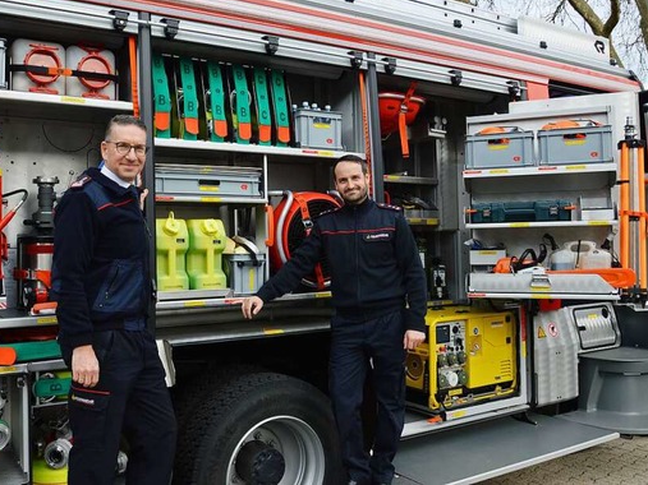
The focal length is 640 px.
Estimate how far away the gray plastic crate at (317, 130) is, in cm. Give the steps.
Edges: (293, 128), (342, 128)
Real span ≈ 29.4 cm
Span in pixels = 342 - 293 = 49 px
Depth = focal length × real span / span in pixels = 640 × 29.4 / 49 = 384.0 cm
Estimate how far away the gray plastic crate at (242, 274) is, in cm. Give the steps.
Edges: (245, 253), (245, 296)
Real span ≈ 23.8 cm
Span in pixels = 296 - 253 = 43 px
Depth = focal length × real span / span in pixels = 640 × 23.8 / 43 = 354.2 cm
